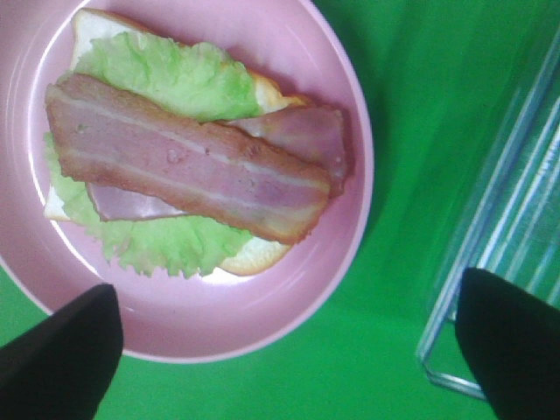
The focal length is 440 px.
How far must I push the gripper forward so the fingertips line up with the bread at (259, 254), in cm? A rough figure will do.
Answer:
8 cm
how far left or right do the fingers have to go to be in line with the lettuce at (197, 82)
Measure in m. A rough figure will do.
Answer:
0.03 m left
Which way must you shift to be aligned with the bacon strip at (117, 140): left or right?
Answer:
left
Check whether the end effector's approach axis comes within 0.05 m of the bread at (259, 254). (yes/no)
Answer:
yes
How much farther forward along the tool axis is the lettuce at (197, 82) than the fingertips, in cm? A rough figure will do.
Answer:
10 cm
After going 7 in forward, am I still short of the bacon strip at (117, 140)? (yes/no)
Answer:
no
